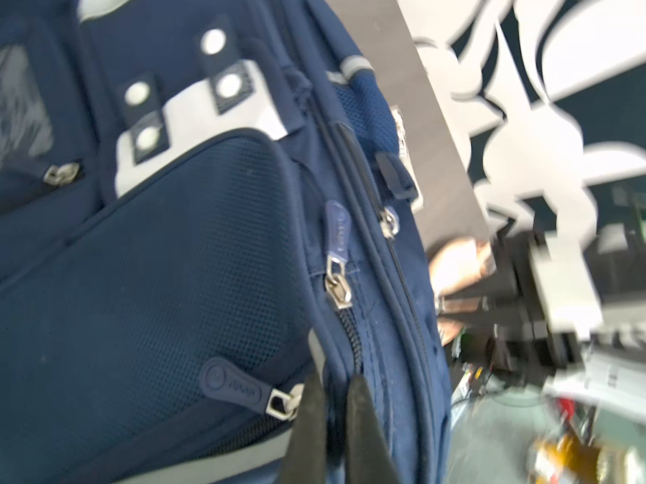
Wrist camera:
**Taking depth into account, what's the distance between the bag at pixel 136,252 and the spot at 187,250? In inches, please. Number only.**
1.2

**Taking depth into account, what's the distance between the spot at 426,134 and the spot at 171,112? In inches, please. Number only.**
20.5

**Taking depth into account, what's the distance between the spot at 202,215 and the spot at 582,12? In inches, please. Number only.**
25.5

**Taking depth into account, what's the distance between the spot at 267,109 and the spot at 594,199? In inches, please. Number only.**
26.7

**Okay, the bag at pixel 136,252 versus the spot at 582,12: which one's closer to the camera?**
bag at pixel 136,252

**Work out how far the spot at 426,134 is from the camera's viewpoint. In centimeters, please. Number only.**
56.1

